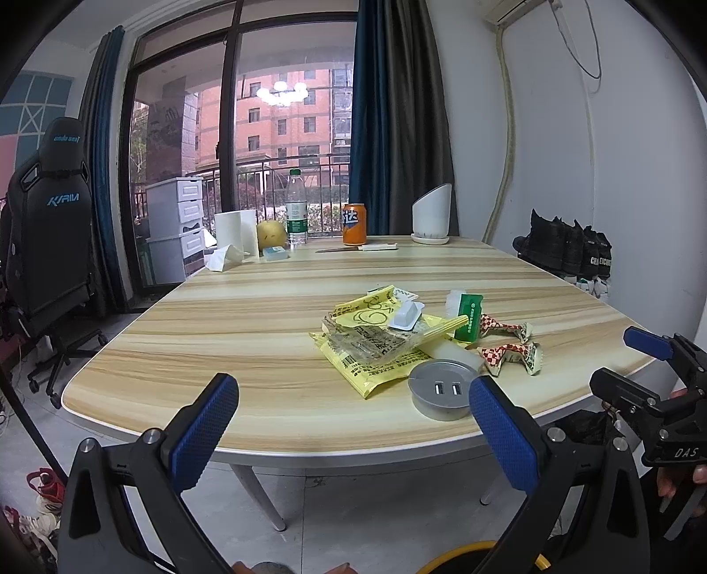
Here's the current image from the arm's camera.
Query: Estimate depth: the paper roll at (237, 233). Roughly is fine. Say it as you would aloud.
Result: Fifty-eight centimetres
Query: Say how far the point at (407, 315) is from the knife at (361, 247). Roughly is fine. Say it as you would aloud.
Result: Forty-three centimetres
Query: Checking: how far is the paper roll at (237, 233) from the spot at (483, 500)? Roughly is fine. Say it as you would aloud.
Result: Eighty-seven centimetres
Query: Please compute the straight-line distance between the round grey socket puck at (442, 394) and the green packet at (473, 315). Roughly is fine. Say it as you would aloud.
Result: Eleven centimetres
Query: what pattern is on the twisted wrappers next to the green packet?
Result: red and white checks
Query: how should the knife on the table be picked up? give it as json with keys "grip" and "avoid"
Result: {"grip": "hold it by the white handle", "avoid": "touching the blade"}
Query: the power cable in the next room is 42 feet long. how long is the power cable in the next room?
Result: the power cable in the next room is 42 feet long.
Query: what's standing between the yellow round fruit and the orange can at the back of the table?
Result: a clear plastic bottle
